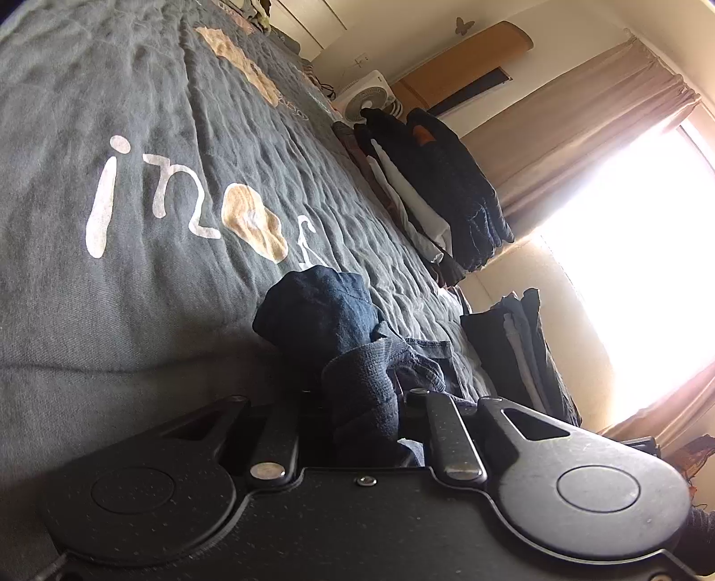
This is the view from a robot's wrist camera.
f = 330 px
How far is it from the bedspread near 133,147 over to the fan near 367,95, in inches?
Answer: Close to 67.0 inches.
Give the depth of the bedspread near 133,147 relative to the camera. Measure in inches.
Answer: It's 4.5 inches away.
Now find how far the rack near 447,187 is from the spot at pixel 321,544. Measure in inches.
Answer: I'd say 26.0 inches.
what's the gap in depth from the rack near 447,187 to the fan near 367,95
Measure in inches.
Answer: Something like 34.6 inches.
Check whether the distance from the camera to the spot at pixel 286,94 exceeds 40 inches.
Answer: Nope
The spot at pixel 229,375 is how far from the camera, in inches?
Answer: Looks like 4.2 inches.
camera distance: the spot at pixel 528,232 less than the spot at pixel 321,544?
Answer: Nope
